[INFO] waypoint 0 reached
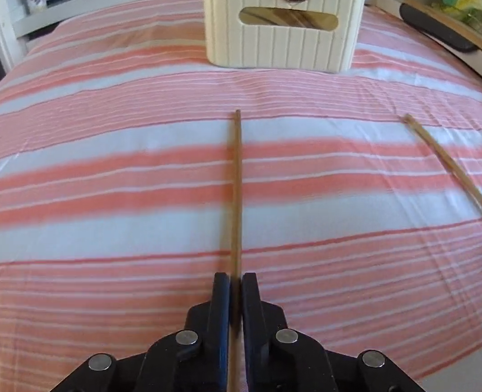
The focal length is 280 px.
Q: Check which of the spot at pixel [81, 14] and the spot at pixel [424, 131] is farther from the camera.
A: The spot at pixel [81, 14].
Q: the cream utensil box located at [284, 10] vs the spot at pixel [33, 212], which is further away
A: The cream utensil box located at [284, 10].
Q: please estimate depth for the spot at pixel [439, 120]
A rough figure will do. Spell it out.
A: Twenty-three centimetres.
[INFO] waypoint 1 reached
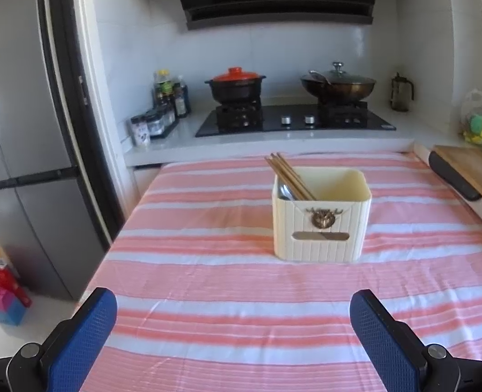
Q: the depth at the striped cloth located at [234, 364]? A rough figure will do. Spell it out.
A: Thirty-two centimetres.
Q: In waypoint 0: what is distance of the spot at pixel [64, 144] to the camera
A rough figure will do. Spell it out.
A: Nineteen centimetres.
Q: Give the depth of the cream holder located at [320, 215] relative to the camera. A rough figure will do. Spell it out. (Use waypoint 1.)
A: Forty-two centimetres.
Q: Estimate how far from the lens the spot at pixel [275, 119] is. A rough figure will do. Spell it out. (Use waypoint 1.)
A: One hundred nine centimetres.
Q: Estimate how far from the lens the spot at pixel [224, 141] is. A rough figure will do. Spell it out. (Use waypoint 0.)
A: Nineteen centimetres.
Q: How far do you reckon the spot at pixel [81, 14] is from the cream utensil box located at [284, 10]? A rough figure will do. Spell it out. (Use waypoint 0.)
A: Sixty-one centimetres.
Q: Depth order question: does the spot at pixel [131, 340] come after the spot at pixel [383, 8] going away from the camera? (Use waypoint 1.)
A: No.
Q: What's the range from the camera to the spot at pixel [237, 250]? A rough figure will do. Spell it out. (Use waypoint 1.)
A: Fifty-two centimetres.
